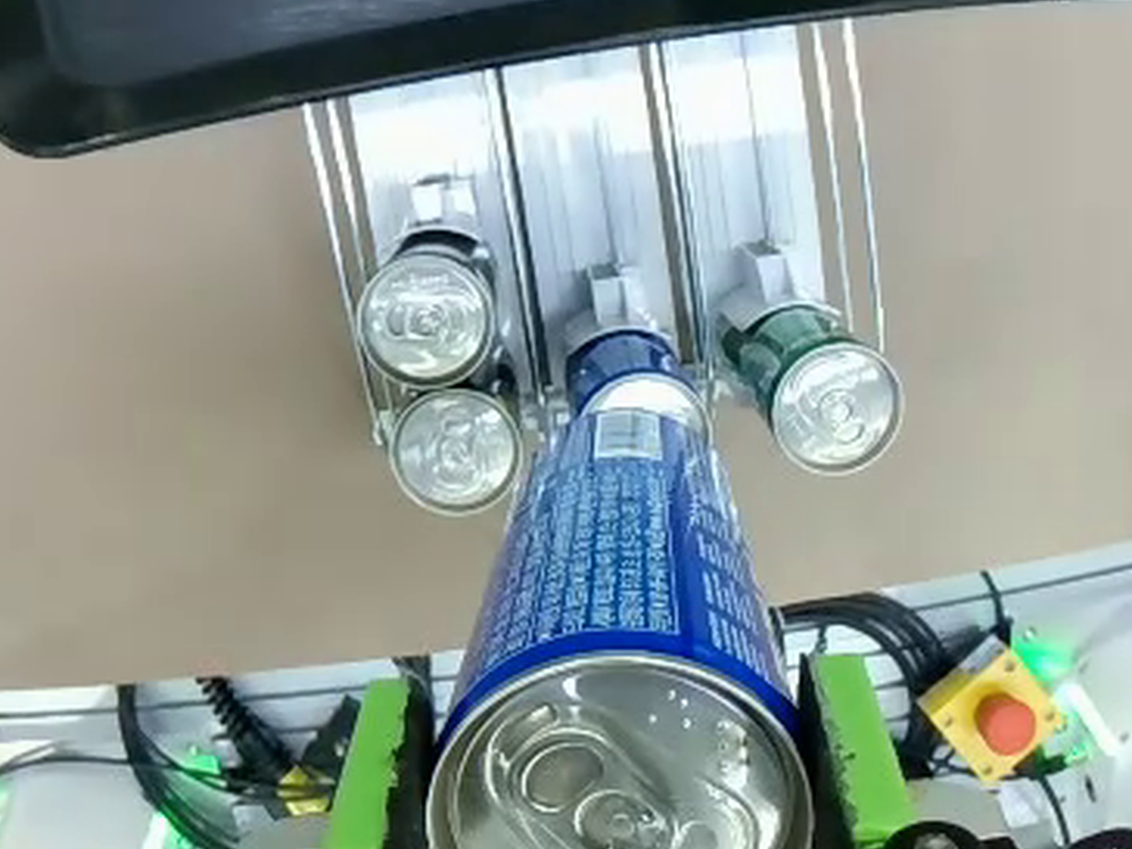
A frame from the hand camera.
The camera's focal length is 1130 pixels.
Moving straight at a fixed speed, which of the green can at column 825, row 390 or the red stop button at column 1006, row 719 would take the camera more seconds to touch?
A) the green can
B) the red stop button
B) the red stop button
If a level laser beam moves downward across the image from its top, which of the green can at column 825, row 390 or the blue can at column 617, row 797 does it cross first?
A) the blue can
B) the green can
B) the green can
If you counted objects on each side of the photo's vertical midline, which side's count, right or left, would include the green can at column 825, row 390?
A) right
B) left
A) right
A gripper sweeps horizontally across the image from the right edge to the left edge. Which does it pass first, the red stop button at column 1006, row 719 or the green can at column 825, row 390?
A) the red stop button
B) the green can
A) the red stop button
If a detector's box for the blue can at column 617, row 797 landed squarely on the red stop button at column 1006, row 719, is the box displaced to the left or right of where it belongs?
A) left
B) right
B) right
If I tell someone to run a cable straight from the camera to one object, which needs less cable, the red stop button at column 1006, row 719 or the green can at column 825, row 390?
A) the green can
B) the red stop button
A) the green can
